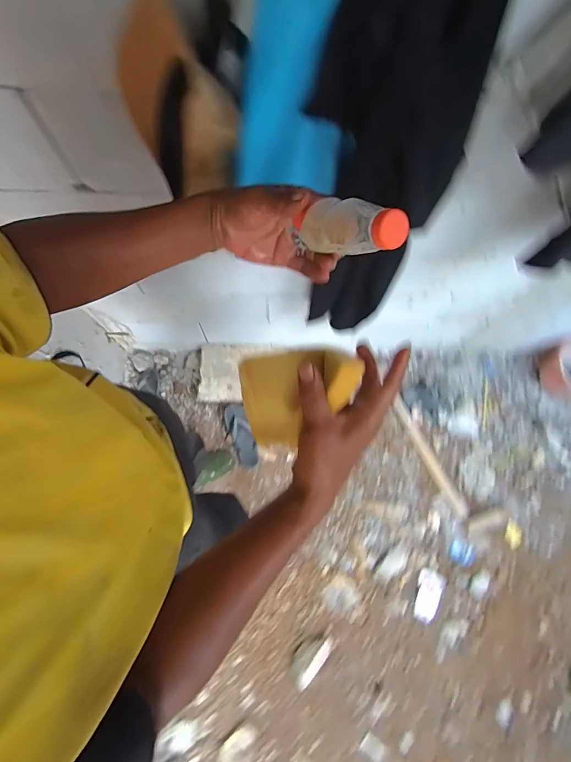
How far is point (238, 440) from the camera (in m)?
1.38
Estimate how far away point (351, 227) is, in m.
0.28
